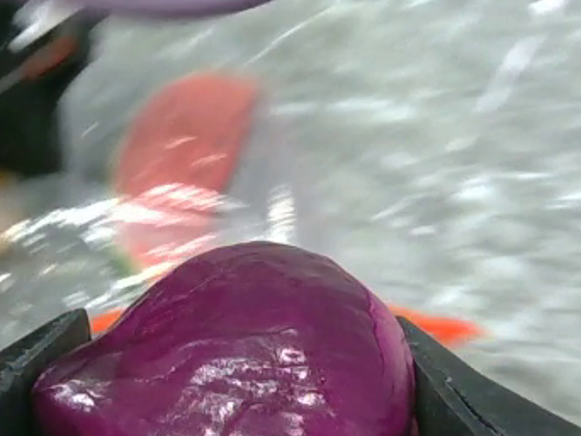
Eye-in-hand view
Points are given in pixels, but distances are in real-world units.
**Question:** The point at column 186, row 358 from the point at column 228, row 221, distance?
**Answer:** about 259 millimeters

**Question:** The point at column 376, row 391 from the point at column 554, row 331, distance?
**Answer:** about 243 millimeters

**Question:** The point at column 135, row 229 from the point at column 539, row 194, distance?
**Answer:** about 215 millimeters

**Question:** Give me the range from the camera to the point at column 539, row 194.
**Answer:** about 350 millimeters

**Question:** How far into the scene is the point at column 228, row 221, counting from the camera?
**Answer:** about 361 millimeters

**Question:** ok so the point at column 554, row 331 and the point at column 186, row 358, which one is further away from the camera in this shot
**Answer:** the point at column 554, row 331

